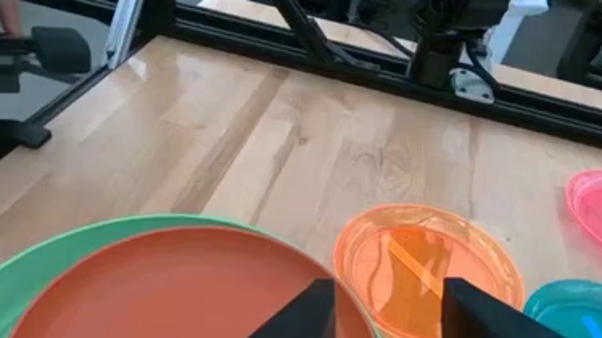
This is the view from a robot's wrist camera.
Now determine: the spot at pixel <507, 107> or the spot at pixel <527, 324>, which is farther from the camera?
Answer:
spot at pixel <507, 107>
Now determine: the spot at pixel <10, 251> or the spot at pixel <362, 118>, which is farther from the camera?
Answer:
spot at pixel <362, 118>
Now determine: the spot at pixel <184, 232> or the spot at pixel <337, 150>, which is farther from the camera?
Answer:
spot at pixel <337, 150>
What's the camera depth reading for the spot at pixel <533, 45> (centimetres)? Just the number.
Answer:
312.3
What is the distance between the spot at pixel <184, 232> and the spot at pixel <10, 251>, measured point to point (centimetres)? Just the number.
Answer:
14.4
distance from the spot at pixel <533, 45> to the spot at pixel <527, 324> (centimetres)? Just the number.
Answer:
342.8
